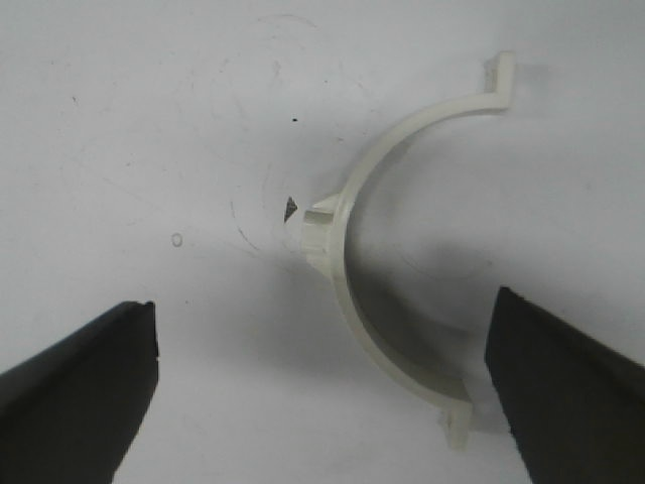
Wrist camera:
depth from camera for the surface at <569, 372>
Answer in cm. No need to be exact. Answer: Around 8 centimetres.
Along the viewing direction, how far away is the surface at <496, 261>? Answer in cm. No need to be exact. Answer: Around 20 centimetres.
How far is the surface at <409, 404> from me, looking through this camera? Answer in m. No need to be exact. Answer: Around 0.21 metres.
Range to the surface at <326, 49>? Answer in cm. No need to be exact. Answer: Around 20 centimetres.
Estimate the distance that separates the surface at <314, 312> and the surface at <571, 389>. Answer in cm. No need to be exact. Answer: Around 14 centimetres.
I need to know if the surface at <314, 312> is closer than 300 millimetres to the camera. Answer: Yes.
